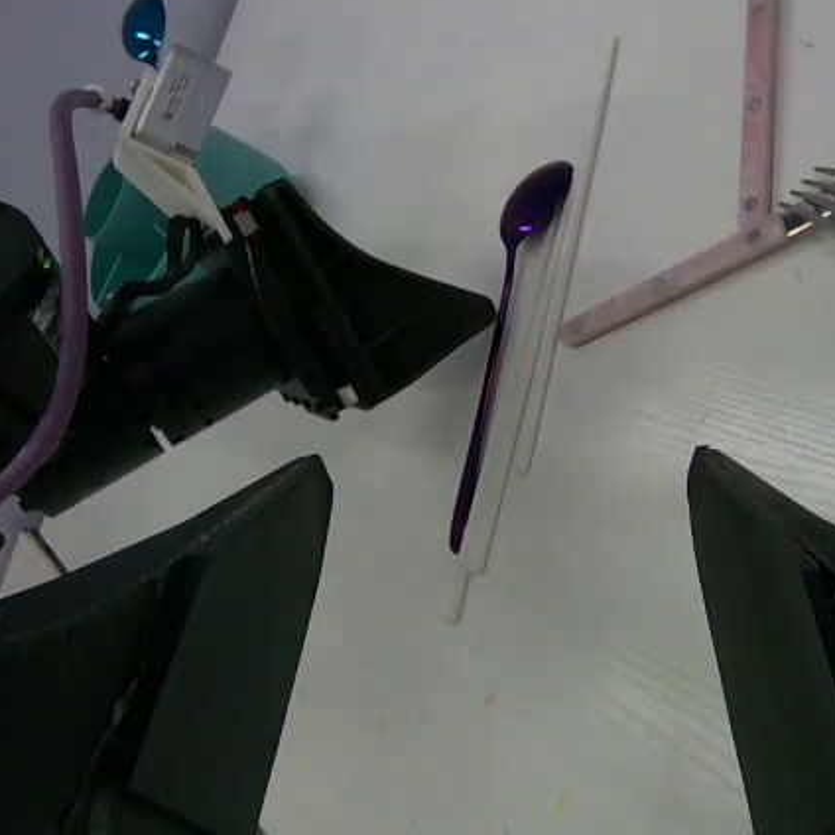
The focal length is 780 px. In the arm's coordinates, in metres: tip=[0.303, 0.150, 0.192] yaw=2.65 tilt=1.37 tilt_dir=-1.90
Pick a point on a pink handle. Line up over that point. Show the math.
Pink handle: pixel (761, 8)
Where the gripper would land: (831, 582)
Gap right in the picture: about 0.020 m (as if seen from straight overhead; perspective puts the point's pixel left of the landing spot)
Gap up in the picture: about 0.243 m
Picture right, in the arm's axes = (cos(yaw), sin(yaw)) = (cos(2.65), sin(2.65)) = (-0.882, 0.472)
Picture up, in the arm's axes = (-sin(yaw), cos(yaw)) = (-0.472, -0.882)
Move = gap right * picture right + gap up * picture up = 0.020 * (-0.882, 0.472) + 0.243 * (-0.472, -0.882) = (-0.132, -0.205) m
Target = tip + move = (0.303, 0.150) + (-0.132, -0.205) = (0.171, -0.055) m
Distance to move = sqrt((-0.132)^2 + (-0.205)^2) = 0.244 m
Lined up to begin with (within 0.02 m)? 0.244 >= 0.02, so no
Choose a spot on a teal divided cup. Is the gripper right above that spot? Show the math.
Teal divided cup: pixel (127, 225)
Where the gripper would land: (831, 582)
Gap right in the picture: about -0.366 m
Gap up in the picture: about 0.249 m
Picture right, in the arm's axes = (cos(yaw), sin(yaw)) = (cos(2.65), sin(2.65)) = (-0.882, 0.472)
Picture up, in the arm's axes = (-sin(yaw), cos(yaw)) = (-0.472, -0.882)
Move = gap right * picture right + gap up * picture up = -0.366 * (-0.882, 0.472) + 0.249 * (-0.472, -0.882) = (0.205, -0.392) m
Target = tip + move = (0.303, 0.150) + (0.205, -0.392) = (0.508, -0.242) m
Distance to move = sqrt(0.205^2 + (-0.392)^2) = 0.442 m
Lined up (within 0.02 m)? 0.442 >= 0.02, so no
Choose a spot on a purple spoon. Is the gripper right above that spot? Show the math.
Purple spoon: pixel (534, 205)
Where the gripper would land: (831, 582)
Gap right in the picture: about -0.110 m
Gap up in the picture: about 0.196 m
Picture right, in the arm's axes = (cos(yaw), sin(yaw)) = (cos(2.65), sin(2.65)) = (-0.882, 0.472)
Picture up, in the arm's axes = (-sin(yaw), cos(yaw)) = (-0.472, -0.882)
Move = gap right * picture right + gap up * picture up = -0.110 * (-0.882, 0.472) + 0.196 * (-0.472, -0.882) = (0.005, -0.225) m
Target = tip + move = (0.303, 0.150) + (0.005, -0.225) = (0.308, -0.075) m
Distance to move = sqrt(0.005^2 + (-0.225)^2) = 0.225 m
Lined up (within 0.02 m)? 0.225 >= 0.02, so no
